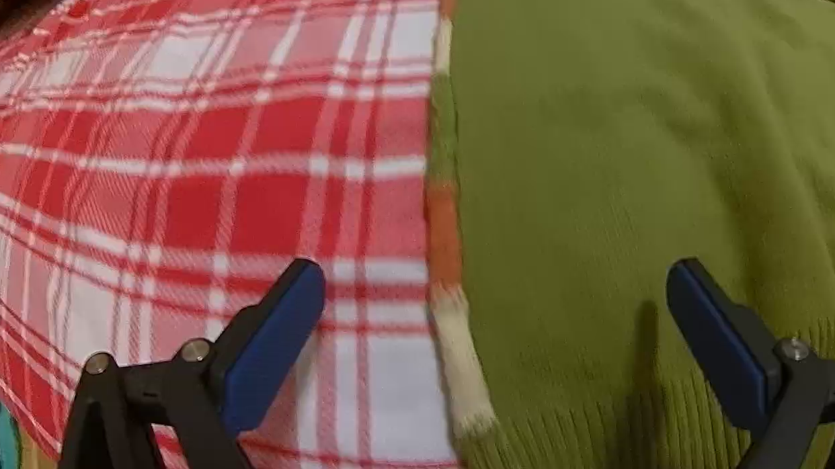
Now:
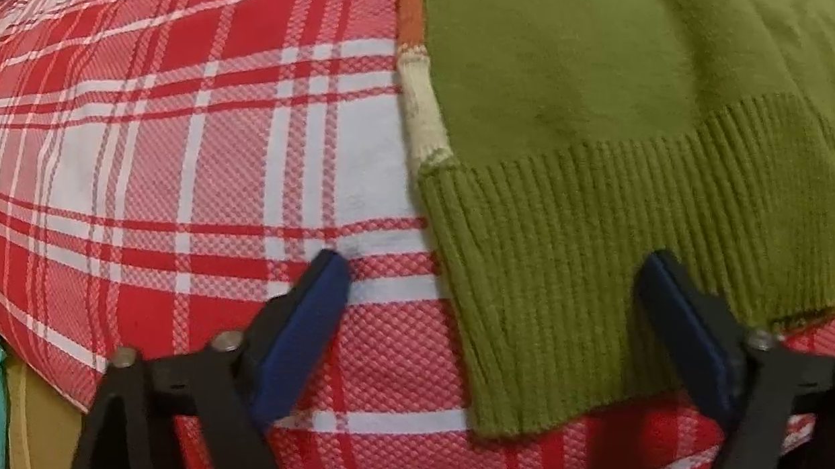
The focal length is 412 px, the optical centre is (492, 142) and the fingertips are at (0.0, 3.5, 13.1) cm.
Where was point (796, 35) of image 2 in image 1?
out of view
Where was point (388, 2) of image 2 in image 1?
[416, 206]
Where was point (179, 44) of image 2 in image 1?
[180, 216]
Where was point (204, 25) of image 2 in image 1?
[206, 197]
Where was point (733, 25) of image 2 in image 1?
[792, 225]
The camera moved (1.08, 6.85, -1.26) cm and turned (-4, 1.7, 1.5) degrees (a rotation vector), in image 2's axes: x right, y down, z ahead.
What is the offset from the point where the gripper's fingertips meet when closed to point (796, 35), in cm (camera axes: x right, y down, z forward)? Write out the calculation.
Same point in image 1: out of view, so can't triangulate
Depth by eye ≈ 15.4 cm
Right of the camera ≈ 14.7 cm
Down from the camera ≈ -5.2 cm
Offset = (right, down, depth) - fingertips = (14.7, -5.2, 15.4) - (0.0, 3.5, 13.1) = (14.7, -8.7, 2.3) cm
Is that point where the fingertips would close? no
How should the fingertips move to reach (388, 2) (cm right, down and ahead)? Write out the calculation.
Same point in image 1: (416, 206)
Lens distortion: small
Corrected for the turn = (416, 206) rotated by (4, -1.7, -1.5) degrees = (405, 179)
Disparity in y = 179 - 2 = 177 px
Pixels from centre = 179 - 142 = 37 px
Depth = (focal length × move down - pixels from centre × move ahead) / disparity = (412 × 6.85 - 37 × (-1.26)) / 177 = (2822.2 - (-46.62)) / 177 = 2868.82 / 177 = 16.2 cm
Right of the camera ≈ -4.3 cm
Down from the camera ≈ -5.9 cm
Offset = (right, down, depth) - fingertips = (-4.3, -5.9, 16.2) - (0.0, 3.5, 13.1) = (-4.3, -9.4, 3.1) cm
Is that point where the fingertips would close? no
